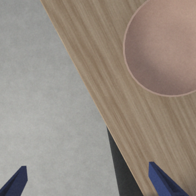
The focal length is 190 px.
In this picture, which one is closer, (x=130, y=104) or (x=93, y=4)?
(x=93, y=4)

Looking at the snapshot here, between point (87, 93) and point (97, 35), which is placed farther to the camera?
point (87, 93)

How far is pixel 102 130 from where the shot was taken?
4.230 ft

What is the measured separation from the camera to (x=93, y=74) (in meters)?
0.349

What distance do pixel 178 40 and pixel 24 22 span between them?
108.1cm

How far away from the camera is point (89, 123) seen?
127.9cm

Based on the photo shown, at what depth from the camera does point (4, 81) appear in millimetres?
1212

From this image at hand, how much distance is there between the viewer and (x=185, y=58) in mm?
343

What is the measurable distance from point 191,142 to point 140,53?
0.671 feet

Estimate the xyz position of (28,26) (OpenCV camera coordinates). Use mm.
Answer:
(-440, -456, 1152)

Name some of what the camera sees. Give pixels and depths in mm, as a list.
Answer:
- bowl (172, 46): 338 mm

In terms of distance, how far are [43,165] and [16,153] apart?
0.217 metres

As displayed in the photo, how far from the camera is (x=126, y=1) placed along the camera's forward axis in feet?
1.072

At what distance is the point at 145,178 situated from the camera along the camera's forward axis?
0.390m

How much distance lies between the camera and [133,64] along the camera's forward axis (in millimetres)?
329

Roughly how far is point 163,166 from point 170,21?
10.89 inches

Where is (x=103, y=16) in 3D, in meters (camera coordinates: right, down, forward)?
(0.009, -0.144, 0.330)
